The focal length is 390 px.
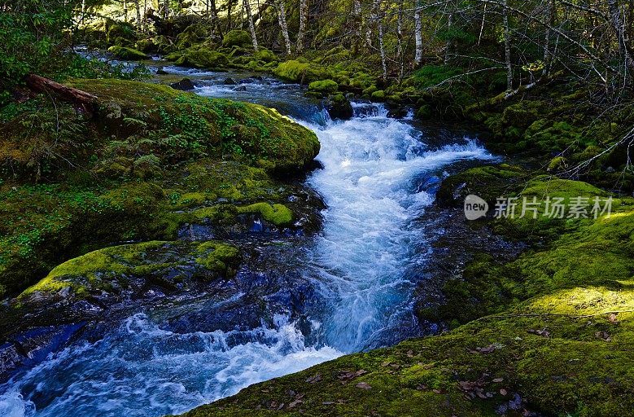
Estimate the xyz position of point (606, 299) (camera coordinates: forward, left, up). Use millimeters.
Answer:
(4028, -2965, -928)

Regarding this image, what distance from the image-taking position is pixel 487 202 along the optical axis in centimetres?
961

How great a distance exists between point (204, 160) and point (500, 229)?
7.30 m

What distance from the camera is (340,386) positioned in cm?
291

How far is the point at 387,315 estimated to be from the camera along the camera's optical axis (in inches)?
252

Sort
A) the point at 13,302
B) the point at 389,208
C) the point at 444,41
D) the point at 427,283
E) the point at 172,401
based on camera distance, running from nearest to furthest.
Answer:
1. the point at 172,401
2. the point at 13,302
3. the point at 427,283
4. the point at 389,208
5. the point at 444,41

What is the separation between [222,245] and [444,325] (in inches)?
161

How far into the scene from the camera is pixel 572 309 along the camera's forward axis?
13.2ft

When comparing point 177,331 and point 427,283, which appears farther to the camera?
point 427,283

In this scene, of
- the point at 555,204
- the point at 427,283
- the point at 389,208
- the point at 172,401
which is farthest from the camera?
the point at 389,208

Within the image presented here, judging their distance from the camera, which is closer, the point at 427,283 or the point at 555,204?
the point at 427,283

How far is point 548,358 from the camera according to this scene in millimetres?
2966

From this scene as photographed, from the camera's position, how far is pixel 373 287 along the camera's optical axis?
720 cm

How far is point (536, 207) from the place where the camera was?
864cm

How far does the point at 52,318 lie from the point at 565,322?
626cm

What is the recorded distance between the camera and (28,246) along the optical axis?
6.55 meters

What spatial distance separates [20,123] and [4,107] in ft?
2.62

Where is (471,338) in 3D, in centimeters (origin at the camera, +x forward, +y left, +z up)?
(363, -142, -119)

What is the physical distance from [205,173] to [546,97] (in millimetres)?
14591

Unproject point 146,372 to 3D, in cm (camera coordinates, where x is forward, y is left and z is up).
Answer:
(517, 222, -214)

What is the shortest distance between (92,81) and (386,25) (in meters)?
19.1

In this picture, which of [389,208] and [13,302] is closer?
[13,302]

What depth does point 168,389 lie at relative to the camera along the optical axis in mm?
4914
